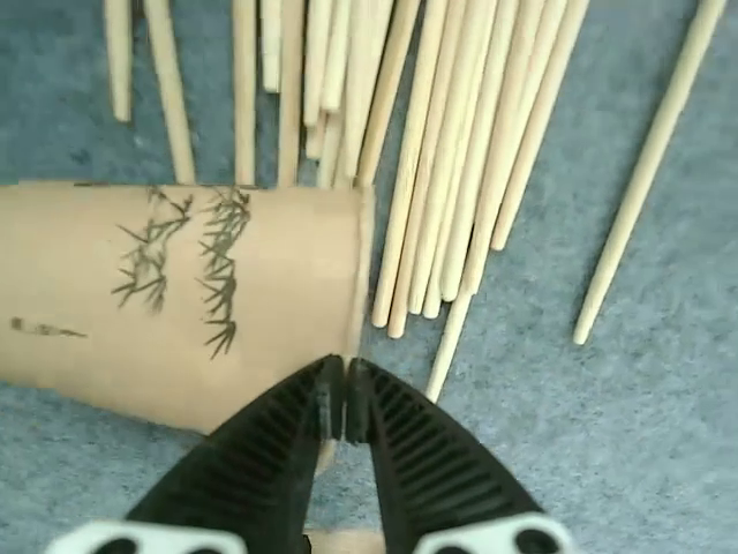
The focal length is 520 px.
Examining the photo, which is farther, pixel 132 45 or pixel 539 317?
pixel 539 317

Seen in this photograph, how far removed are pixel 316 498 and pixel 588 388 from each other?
0.118 meters

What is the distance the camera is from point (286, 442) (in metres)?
0.099

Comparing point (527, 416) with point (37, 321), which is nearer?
point (37, 321)

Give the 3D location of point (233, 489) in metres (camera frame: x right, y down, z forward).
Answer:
(-0.024, 0.035, 0.085)

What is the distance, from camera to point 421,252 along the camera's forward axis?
0.169 m

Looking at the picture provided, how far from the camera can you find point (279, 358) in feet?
0.457

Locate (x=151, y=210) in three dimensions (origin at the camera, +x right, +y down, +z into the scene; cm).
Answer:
(-6.1, -1.8, 13.8)

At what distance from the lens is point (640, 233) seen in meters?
0.174

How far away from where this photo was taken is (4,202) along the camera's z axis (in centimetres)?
14.1

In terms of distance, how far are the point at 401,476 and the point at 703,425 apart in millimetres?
173

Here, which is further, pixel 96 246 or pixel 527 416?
pixel 527 416

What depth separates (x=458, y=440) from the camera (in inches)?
3.89

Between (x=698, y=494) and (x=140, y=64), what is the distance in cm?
26.7

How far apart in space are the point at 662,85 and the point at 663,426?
13.1cm

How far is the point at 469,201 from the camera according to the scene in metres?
0.165

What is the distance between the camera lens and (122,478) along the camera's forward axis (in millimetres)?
212
